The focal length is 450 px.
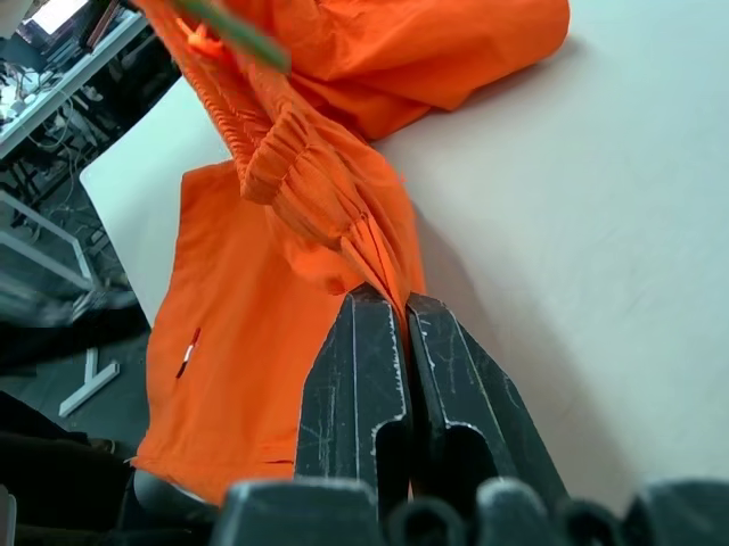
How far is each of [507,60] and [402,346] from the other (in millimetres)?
211

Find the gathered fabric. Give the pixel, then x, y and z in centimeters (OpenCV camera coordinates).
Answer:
[342, 228], at (-0.4, -1.0, 10.1)

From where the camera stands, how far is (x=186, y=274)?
11.69 inches

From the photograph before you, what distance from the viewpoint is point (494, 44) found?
9.03 inches

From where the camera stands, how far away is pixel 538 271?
0.186 m

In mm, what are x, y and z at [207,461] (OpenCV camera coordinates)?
(-65, 82, 194)

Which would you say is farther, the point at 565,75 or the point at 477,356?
the point at 565,75

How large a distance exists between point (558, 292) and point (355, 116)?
0.138 m

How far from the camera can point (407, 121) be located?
275mm

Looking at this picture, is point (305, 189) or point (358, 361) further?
point (305, 189)

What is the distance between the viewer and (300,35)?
229 millimetres

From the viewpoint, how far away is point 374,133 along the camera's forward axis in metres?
0.274

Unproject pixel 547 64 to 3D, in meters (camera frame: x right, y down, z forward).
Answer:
(0.110, -0.122, 0.260)

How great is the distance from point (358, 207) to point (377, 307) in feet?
0.110

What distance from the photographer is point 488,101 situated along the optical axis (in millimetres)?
268

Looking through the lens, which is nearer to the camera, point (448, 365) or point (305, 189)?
point (448, 365)

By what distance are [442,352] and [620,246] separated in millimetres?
141

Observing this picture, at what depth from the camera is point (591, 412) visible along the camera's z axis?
14.7 centimetres
